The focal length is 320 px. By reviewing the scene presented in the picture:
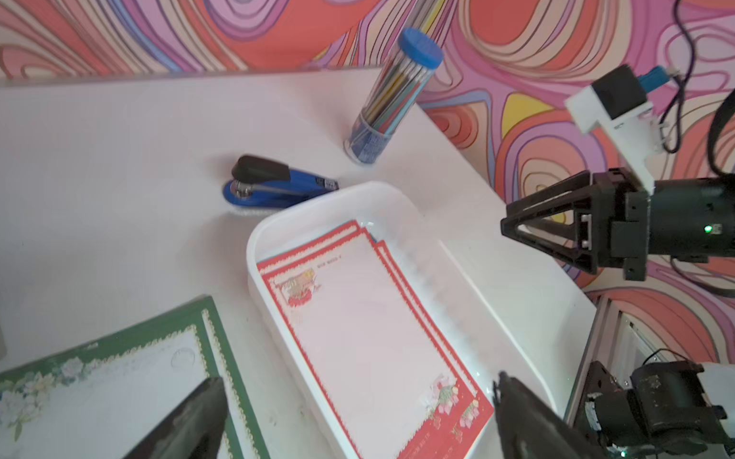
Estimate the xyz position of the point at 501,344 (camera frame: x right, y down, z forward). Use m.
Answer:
(0.166, 0.133, 0.409)

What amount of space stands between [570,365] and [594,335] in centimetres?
12.0

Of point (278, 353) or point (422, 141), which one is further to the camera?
point (422, 141)

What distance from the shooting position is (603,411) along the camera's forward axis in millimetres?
470

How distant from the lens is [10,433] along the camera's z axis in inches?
8.72

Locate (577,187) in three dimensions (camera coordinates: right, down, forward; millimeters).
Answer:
(196, -37, 304)

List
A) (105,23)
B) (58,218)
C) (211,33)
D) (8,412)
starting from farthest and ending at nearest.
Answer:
(211,33) > (105,23) > (58,218) > (8,412)

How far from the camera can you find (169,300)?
0.31 m

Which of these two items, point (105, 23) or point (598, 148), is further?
point (598, 148)

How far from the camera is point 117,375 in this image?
0.867 feet

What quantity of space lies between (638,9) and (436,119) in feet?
1.36

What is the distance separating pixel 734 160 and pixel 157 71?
927mm

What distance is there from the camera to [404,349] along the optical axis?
40.5cm

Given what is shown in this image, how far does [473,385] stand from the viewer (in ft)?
1.38

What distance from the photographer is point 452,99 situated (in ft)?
2.60

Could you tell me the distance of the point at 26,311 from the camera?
0.26 metres

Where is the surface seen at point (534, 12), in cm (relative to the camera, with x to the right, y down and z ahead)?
(33.0, -40.5, 62.8)

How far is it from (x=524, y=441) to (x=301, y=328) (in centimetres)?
29.9

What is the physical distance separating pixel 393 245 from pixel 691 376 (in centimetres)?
39.3

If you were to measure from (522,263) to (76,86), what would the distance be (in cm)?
74.1

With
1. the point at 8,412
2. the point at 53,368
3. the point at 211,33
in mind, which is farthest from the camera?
the point at 211,33

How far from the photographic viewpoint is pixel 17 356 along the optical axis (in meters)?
0.24

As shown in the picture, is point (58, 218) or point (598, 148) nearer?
point (58, 218)
